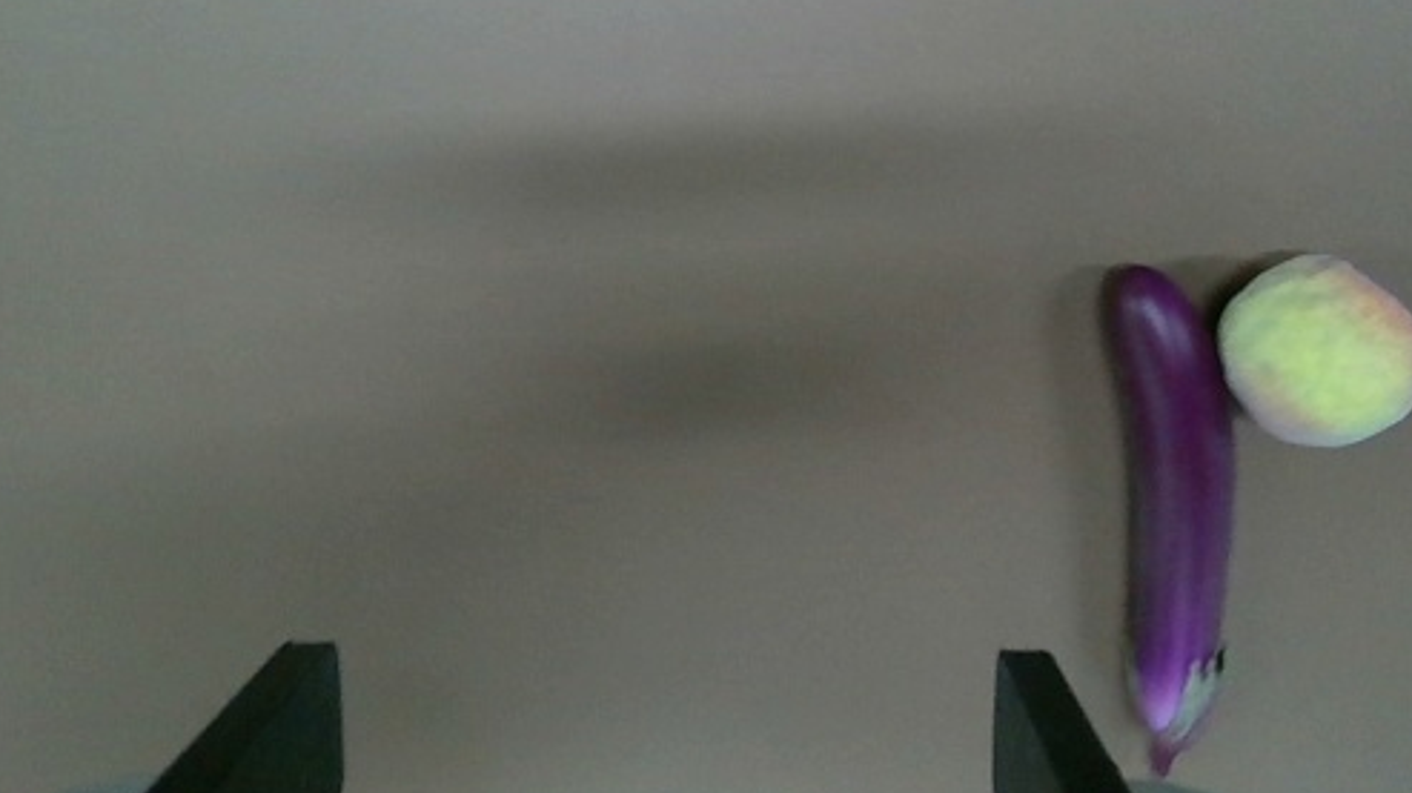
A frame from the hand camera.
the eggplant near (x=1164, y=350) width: 42mm
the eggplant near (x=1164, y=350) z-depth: 439mm
